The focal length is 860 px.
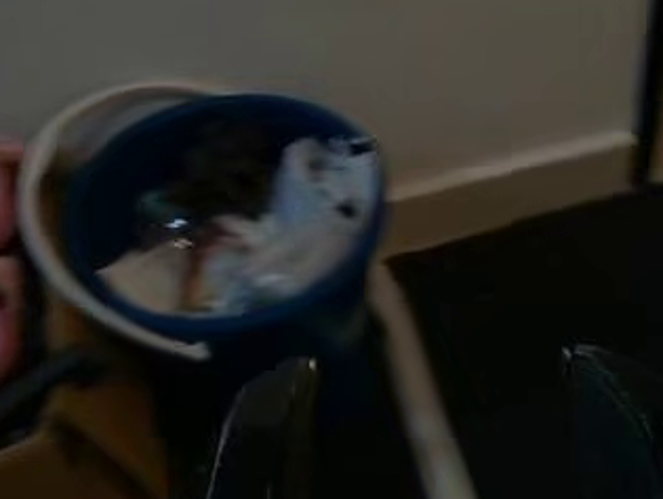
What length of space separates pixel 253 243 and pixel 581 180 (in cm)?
46.6

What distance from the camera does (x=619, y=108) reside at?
3.268 ft

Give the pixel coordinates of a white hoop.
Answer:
(62, 188)

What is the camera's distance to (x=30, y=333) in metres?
0.69

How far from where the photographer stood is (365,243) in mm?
735

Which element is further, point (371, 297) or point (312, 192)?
point (371, 297)

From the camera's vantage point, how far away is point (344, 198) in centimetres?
76.6

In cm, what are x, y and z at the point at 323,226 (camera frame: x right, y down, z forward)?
(-0.7, -2.0, 75.2)

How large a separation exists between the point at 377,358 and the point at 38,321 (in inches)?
15.57

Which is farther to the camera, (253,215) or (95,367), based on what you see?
(253,215)

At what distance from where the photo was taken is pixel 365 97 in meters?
0.92

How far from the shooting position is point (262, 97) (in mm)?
844

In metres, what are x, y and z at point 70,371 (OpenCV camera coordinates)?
(-0.192, 0.090, 0.641)

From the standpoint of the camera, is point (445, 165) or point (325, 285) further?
point (445, 165)

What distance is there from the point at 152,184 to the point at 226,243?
0.10 metres

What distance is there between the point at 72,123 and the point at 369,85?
0.998 feet

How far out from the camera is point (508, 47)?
910mm

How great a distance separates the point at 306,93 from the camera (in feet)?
2.97
